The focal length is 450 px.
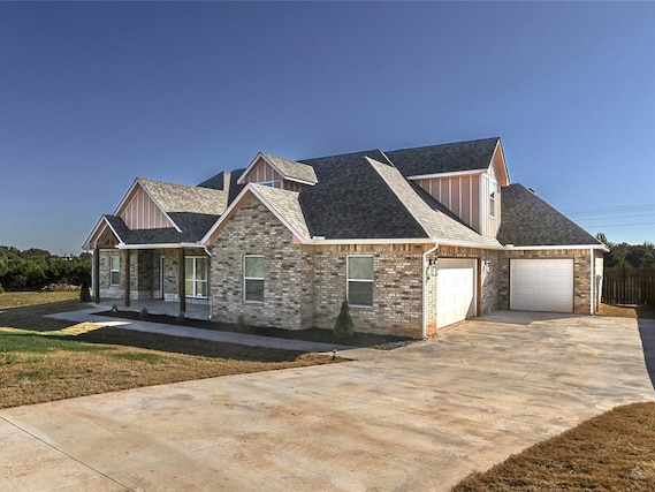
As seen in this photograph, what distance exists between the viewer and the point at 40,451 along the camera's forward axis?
17.1ft

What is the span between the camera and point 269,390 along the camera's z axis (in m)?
8.33

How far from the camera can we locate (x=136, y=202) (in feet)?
82.5

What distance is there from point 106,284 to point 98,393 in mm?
21358

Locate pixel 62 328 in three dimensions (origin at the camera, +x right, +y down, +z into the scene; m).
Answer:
(-9.93, 3.10, 16.97)

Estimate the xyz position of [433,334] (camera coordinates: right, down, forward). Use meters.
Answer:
(3.49, 2.92, 14.85)

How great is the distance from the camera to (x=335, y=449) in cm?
539

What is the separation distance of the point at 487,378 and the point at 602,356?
15.1 feet

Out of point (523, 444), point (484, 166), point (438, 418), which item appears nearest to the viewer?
point (523, 444)

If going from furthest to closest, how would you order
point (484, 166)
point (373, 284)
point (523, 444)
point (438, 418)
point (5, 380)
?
point (484, 166), point (373, 284), point (5, 380), point (438, 418), point (523, 444)

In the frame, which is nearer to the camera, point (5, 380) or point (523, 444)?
point (523, 444)

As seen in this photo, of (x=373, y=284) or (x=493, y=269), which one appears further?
(x=493, y=269)

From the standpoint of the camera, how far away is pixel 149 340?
47.7 feet

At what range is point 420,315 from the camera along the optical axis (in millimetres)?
14123

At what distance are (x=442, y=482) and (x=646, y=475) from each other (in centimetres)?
190

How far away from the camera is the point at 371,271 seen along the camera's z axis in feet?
49.7

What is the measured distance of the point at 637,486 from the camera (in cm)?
402

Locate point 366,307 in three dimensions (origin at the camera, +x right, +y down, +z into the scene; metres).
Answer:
(1.31, 2.04, 15.09)

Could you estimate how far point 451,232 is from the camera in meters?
17.0

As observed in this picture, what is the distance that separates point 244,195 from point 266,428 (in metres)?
11.5

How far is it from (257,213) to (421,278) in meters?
6.43

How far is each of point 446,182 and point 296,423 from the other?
56.2 feet
